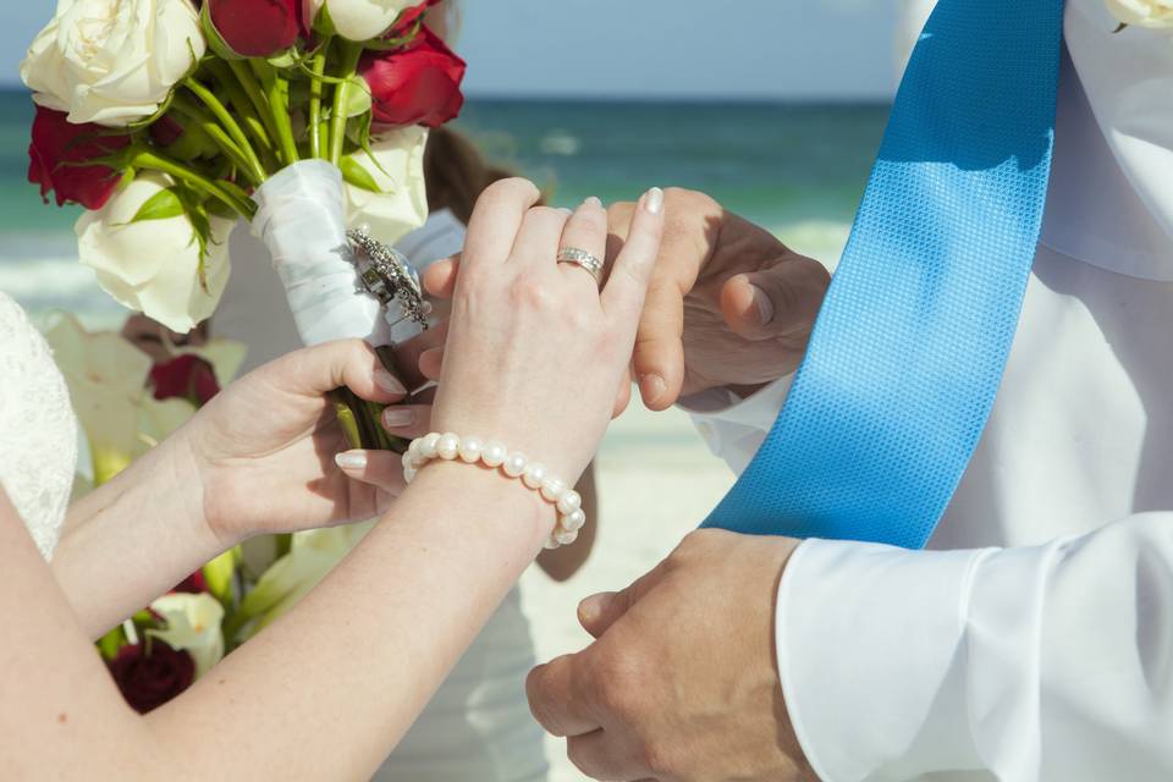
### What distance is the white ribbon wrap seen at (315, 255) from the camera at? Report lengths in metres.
roughly 0.808 metres

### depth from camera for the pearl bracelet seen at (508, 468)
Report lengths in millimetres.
roughly 721 millimetres

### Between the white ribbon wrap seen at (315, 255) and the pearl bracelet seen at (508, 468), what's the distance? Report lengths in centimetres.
roughly 14.7 centimetres

